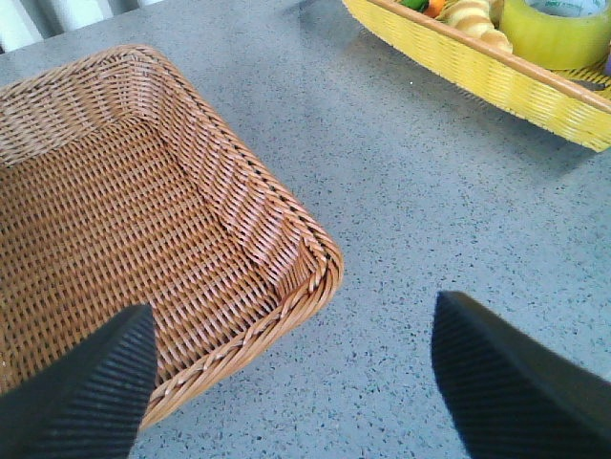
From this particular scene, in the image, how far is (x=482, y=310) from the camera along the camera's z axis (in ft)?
0.307

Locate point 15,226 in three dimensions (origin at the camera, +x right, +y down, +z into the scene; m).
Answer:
(-0.237, 0.015, 0.385)

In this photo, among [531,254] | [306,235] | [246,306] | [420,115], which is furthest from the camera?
[420,115]

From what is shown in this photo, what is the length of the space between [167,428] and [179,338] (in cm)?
5.3

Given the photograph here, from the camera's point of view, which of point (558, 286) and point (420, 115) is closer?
point (558, 286)

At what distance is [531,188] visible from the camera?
0.389 metres

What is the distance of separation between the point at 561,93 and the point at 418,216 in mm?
152

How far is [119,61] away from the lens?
44.6 centimetres

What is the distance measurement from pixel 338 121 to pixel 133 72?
203 mm

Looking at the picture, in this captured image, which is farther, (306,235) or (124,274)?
(124,274)

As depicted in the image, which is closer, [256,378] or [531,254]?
[256,378]

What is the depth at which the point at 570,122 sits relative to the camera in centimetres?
39.3

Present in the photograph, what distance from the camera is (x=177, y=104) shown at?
1.350ft

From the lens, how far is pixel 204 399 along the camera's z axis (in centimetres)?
29.8

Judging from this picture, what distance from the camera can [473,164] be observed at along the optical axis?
16.21 inches

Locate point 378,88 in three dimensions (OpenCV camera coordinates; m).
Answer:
(0.076, -0.126, 0.495)

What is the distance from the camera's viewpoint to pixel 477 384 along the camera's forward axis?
87 millimetres

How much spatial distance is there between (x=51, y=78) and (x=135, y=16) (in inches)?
9.52

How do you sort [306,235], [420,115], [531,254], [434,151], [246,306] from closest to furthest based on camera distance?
[306,235] → [246,306] → [531,254] → [434,151] → [420,115]

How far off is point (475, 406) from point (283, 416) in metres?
0.226

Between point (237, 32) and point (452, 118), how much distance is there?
0.294 m

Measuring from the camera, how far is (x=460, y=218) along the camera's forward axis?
1.234 ft

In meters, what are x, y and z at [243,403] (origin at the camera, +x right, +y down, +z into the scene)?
(-0.039, 0.122, 0.295)
